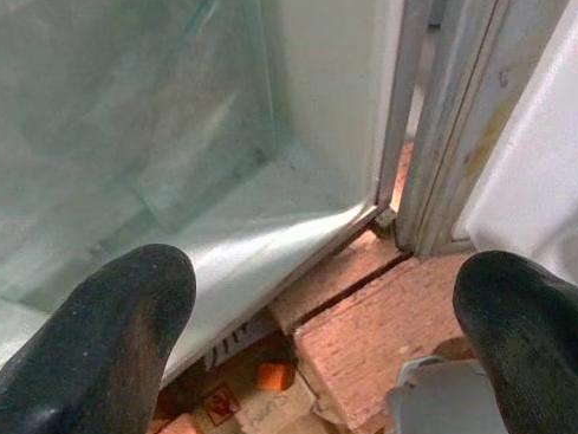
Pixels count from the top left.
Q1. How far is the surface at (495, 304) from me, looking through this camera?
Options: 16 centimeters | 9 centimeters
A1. 9 centimeters

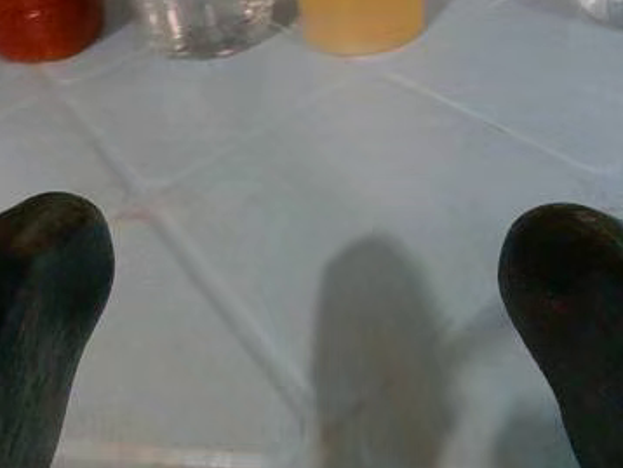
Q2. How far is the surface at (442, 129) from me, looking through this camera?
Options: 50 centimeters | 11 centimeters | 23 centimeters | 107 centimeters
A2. 23 centimeters

